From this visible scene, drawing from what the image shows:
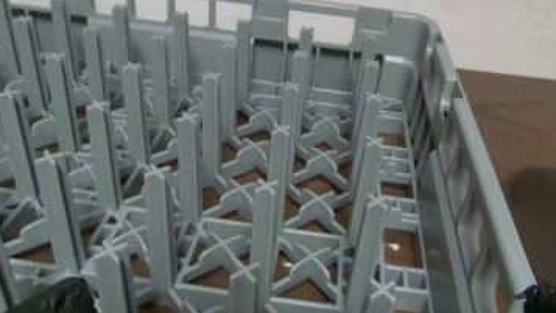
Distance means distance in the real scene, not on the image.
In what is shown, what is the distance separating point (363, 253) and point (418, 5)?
0.404 metres

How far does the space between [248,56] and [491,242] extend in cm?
30.4

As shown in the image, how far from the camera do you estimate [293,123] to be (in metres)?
0.344

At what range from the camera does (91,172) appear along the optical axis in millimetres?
362

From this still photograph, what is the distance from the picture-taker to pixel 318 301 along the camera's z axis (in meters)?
0.299

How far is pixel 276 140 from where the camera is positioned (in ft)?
0.941

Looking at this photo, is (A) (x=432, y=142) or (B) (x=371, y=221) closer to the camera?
(B) (x=371, y=221)

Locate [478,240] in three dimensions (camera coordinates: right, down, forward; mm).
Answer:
(98, 41, 244)

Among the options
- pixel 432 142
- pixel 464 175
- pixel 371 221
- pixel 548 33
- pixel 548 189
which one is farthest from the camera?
pixel 548 33

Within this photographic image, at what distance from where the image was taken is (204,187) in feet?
1.253

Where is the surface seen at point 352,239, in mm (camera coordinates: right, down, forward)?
(48, 52, 322)

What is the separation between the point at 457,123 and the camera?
0.305 metres

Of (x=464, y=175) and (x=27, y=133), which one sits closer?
(x=464, y=175)

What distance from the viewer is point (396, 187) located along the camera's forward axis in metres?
0.398

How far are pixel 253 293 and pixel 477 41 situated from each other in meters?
0.494

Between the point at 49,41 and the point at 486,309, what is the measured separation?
1.484 ft

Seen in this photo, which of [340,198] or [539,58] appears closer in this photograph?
[340,198]

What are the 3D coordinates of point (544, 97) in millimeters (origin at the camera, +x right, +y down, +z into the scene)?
(302, -67, 552)

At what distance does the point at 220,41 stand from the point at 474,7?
0.982 feet

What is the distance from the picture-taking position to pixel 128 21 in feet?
1.466

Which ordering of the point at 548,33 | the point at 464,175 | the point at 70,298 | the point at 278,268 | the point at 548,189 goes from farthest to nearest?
the point at 548,33 → the point at 548,189 → the point at 278,268 → the point at 464,175 → the point at 70,298

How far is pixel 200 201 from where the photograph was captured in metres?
0.329

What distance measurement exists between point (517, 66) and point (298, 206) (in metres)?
0.389
